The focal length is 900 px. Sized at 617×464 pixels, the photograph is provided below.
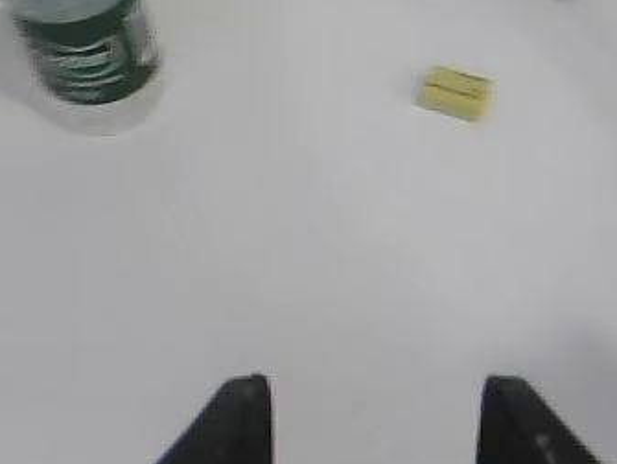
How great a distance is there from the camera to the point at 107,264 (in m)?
0.415

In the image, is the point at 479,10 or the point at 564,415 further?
the point at 479,10

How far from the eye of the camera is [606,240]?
0.408m

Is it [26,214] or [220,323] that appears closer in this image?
[220,323]

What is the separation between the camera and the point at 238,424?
0.103 m

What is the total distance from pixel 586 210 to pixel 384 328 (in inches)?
4.49

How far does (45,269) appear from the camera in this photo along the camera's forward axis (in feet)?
1.365

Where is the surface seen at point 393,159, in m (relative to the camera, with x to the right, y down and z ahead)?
(0.042, -0.036, 0.441)

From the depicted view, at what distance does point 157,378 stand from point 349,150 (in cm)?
14.5

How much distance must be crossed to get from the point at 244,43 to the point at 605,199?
0.208 meters

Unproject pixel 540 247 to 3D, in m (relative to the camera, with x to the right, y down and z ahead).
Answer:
(0.106, 0.007, 0.408)

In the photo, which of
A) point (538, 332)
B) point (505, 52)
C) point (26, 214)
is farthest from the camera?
point (505, 52)

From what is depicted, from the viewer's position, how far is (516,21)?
491 millimetres

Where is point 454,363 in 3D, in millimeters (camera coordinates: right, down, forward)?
(61, 55, 379)

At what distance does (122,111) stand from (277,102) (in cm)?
7.8

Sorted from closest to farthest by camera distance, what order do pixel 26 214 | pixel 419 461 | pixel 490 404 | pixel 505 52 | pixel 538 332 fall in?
pixel 490 404 → pixel 419 461 → pixel 538 332 → pixel 26 214 → pixel 505 52

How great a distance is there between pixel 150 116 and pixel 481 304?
0.194 meters

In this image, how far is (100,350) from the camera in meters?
0.391

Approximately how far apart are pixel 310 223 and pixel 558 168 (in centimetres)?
12.4

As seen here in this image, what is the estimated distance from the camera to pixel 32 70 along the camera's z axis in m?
0.488

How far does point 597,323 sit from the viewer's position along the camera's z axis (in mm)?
385

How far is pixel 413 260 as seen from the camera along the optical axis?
1.337 feet

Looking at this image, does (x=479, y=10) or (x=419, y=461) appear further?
(x=479, y=10)
